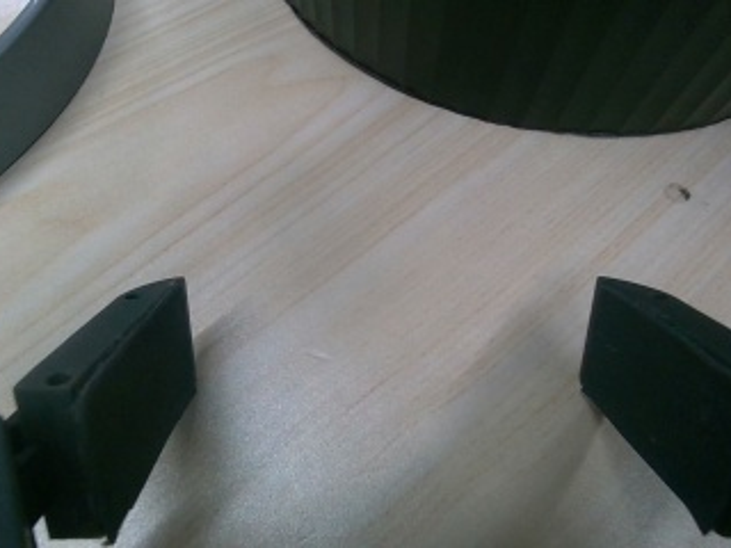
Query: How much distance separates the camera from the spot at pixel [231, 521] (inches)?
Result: Approx. 3.5 inches.
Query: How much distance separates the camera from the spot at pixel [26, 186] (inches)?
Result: Approx. 4.8 inches.
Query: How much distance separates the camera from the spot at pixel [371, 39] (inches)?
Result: Approx. 5.3 inches.
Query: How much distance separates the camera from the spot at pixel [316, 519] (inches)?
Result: Approx. 3.5 inches.
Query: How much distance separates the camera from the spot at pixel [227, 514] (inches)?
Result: Approx. 3.5 inches.
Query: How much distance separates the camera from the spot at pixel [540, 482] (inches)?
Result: Approx. 3.7 inches.
